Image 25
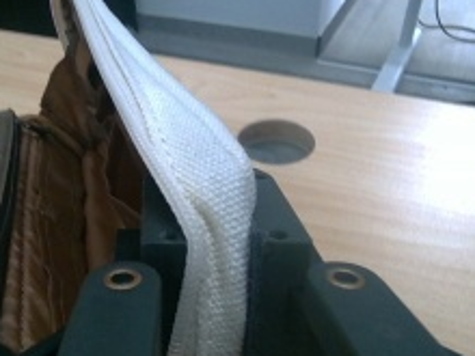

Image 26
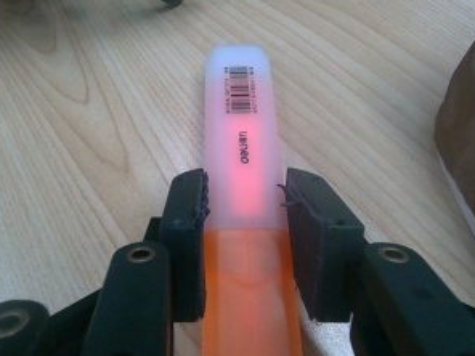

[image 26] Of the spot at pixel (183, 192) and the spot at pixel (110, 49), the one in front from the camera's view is the spot at pixel (183, 192).
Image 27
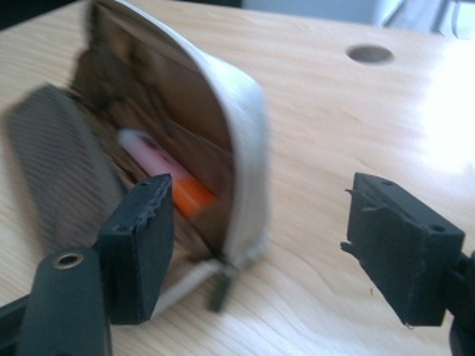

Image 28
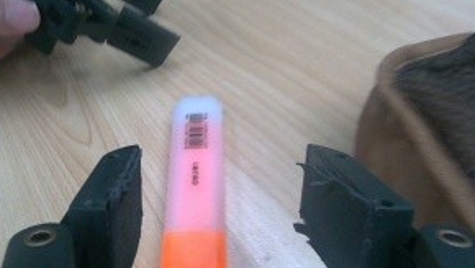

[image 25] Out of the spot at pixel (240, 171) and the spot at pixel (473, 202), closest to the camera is the spot at pixel (240, 171).
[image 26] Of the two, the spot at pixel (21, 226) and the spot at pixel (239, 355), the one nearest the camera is the spot at pixel (239, 355).
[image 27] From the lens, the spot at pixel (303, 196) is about 22 cm away.
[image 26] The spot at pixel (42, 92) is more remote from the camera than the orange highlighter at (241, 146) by 5 cm.
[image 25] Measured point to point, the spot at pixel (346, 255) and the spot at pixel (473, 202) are 8 cm apart.
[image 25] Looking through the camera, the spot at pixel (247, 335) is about 8 cm away.
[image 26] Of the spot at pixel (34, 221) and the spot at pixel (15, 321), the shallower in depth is the spot at pixel (15, 321).
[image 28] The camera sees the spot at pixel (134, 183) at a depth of 9 cm.
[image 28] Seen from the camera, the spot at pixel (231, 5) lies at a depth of 28 cm.
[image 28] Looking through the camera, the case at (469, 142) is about 13 cm away.
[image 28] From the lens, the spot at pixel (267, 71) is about 22 cm away.
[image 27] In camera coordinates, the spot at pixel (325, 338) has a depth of 16 cm.
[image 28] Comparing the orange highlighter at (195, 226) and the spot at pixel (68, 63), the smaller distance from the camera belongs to the orange highlighter at (195, 226).
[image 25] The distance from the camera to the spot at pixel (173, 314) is 8 cm.
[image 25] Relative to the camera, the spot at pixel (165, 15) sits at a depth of 189 cm.
